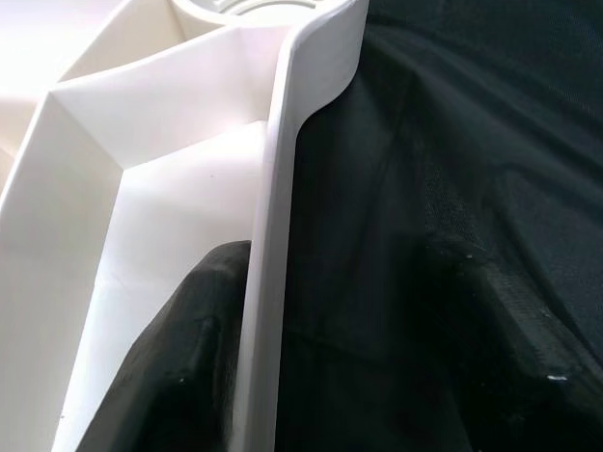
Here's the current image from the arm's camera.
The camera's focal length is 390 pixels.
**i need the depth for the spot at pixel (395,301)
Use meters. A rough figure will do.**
0.10 meters.

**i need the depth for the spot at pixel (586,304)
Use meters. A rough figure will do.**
0.09 meters.

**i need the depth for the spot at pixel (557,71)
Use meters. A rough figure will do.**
0.12 meters.

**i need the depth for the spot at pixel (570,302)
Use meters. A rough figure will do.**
0.09 meters.

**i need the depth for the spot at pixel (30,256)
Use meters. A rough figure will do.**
0.10 meters.

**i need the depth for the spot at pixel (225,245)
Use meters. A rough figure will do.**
0.09 meters.

